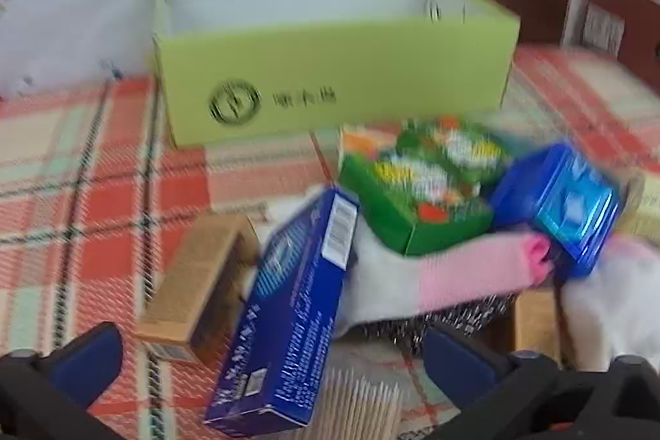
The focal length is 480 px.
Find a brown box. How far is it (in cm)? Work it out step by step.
Pixel: (200, 289)
Opposite edges: (167, 267), (233, 302)
Span in pixels = √((233 − 167)² + (302 − 267)²) = 75 px
Real span ≈ 3.7 cm
Depth = focal length × real span / span in pixels = 480 × 3.7 / 75 = 23.7 cm
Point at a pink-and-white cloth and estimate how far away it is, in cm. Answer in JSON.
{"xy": [447, 276], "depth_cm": 19.3}
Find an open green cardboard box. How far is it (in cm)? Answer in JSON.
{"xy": [337, 62], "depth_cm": 32.5}
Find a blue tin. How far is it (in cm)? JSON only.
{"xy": [564, 211], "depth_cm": 21.0}
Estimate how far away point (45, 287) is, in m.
0.255
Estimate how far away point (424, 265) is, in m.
0.202
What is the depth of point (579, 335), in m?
0.188
